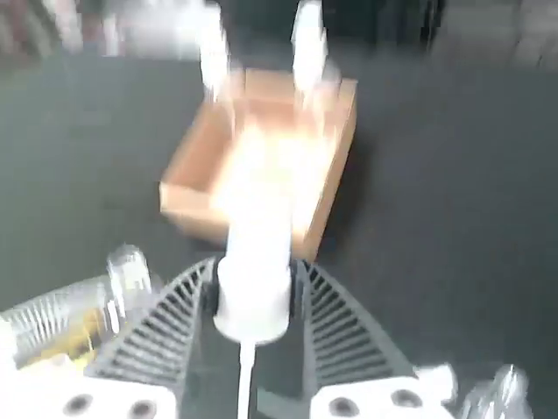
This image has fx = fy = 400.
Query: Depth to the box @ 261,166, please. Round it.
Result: 42cm
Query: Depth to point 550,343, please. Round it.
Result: 29cm
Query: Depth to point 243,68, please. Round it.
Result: 51cm
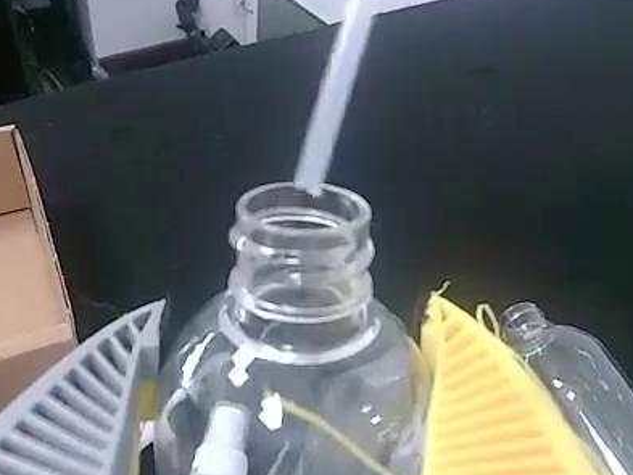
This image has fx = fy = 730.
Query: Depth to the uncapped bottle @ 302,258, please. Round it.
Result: 10cm
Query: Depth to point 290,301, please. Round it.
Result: 11cm
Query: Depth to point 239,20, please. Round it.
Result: 170cm
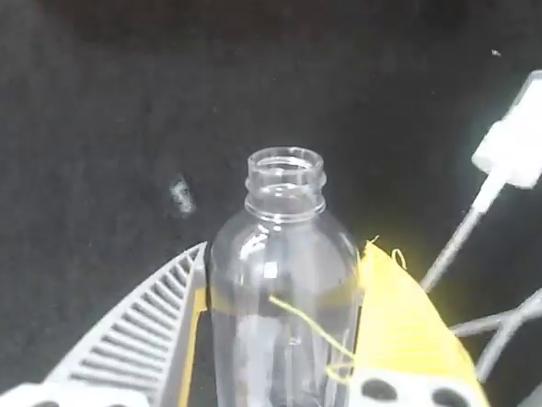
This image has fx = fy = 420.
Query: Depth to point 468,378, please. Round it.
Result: 8cm
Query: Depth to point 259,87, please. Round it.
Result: 17cm
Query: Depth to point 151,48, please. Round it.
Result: 17cm
